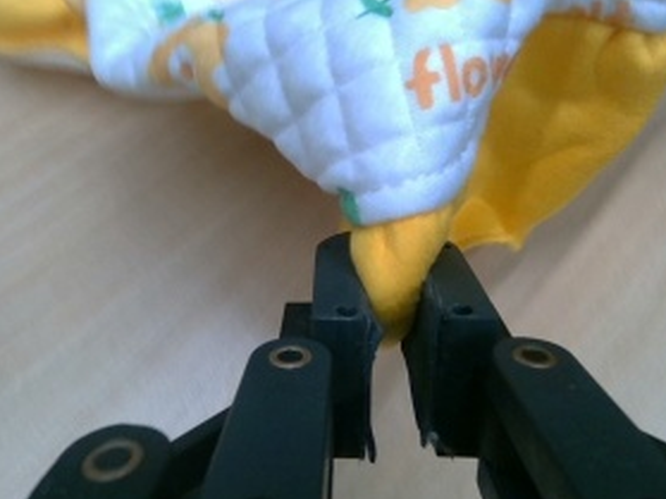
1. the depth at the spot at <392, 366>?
It's roughly 163 mm from the lens.
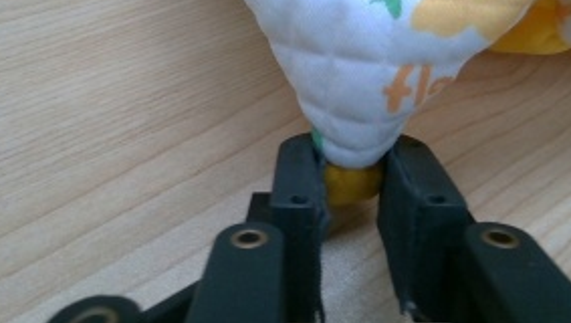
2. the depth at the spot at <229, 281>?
It's roughly 61 mm from the lens.
